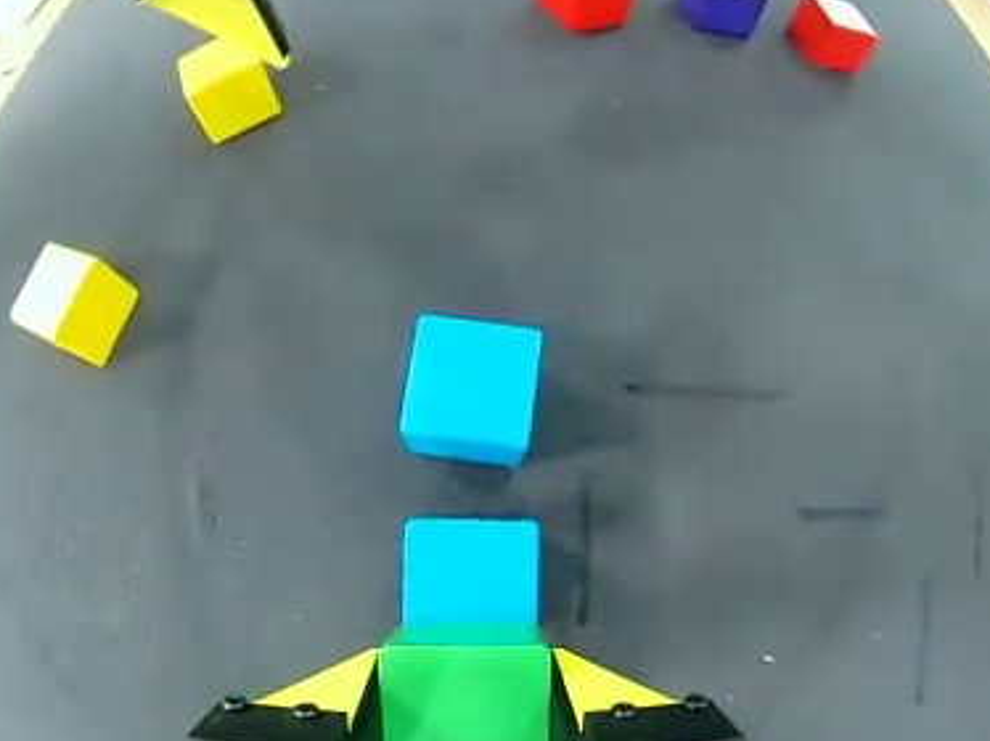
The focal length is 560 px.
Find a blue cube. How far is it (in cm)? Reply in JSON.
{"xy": [472, 387], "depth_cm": 12.9}
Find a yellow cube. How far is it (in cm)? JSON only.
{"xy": [78, 303], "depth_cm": 13.8}
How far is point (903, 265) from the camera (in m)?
0.17
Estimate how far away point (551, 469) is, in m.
0.16
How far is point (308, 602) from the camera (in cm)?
15.0
